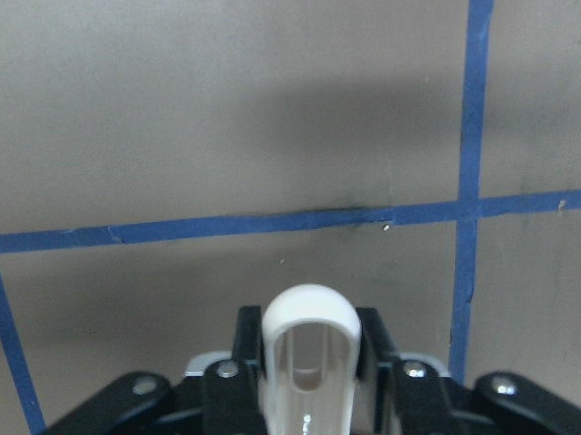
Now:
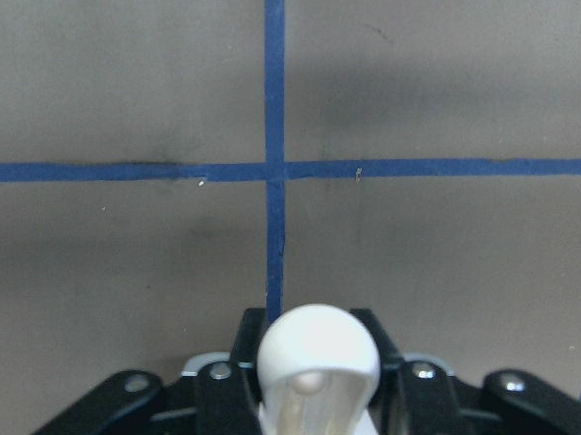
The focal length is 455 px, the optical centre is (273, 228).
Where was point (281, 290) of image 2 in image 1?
[466, 339]
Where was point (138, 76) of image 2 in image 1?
[326, 118]
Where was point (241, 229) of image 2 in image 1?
[426, 275]
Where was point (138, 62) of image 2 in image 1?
[327, 103]
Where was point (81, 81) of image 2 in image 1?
[266, 127]
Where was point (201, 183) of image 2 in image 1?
[386, 227]
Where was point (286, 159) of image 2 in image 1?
[481, 195]
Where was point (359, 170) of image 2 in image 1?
[562, 202]
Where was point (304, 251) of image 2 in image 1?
[494, 296]
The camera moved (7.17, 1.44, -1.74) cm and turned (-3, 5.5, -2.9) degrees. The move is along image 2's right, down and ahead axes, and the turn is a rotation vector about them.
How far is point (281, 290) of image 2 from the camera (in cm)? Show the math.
In image 1: (466, 339)
Lens distortion: small
With the camera's turn undone = (466, 339) rotated by (3, -5.5, 2.9) degrees = (410, 319)
Parallax in x = 410 - 281 = 129 px
Pixels from centre = 410 - 273 = 137 px
Depth = (focal length * move right - pixels from centre * move ahead) / parallax = (455 * 7.17 - 137 * (-1.74)) / 129 = (3262.35 - (-238.38)) / 129 = 3500.73 / 129 = 27.1 cm
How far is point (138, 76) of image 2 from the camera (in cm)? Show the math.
In image 1: (326, 118)
Lens distortion: small
With the camera's turn undone = (326, 118) rotated by (3, -5.5, 2.9) degrees = (289, 95)
Parallax in x = 289 - 138 = 151 px
Pixels from centre = 289 - 273 = 16 px
Depth = (focal length * move right - pixels from centre * move ahead) / parallax = (455 * 7.17 - 16 * (-1.74)) / 151 = (3262.35 - (-27.84)) / 151 = 3290.19 / 151 = 21.8 cm
